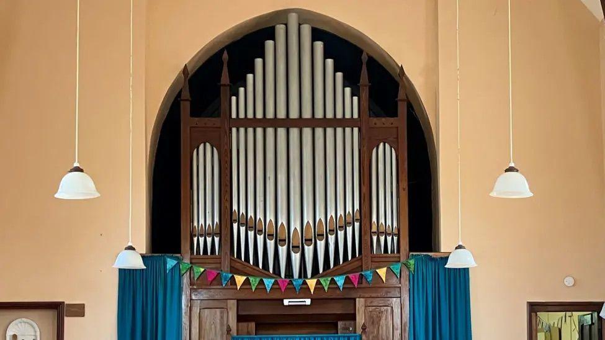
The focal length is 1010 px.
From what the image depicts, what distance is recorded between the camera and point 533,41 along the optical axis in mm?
11648

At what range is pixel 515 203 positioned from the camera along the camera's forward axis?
11375mm

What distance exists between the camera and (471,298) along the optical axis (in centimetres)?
1120

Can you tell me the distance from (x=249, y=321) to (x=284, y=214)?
1.27 m

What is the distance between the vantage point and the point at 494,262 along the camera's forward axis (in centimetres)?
1127

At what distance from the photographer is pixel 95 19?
37.8 feet

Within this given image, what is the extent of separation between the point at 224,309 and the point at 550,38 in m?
4.83

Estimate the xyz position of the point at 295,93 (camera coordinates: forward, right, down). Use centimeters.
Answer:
(1145, -8, -87)

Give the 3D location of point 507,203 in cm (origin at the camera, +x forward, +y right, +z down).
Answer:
(1138, 230, 38)

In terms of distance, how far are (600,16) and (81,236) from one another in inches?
250

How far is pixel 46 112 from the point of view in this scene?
1131 centimetres

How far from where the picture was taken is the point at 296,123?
37.3 ft

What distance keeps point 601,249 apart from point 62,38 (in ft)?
21.4

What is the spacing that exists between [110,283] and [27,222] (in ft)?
3.76

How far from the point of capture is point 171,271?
11.1 m

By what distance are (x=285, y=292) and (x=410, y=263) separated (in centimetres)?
142

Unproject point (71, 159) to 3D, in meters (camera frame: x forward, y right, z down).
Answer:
(11.27, -2.57, -0.12)

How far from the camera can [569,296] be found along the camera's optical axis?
11.3 meters
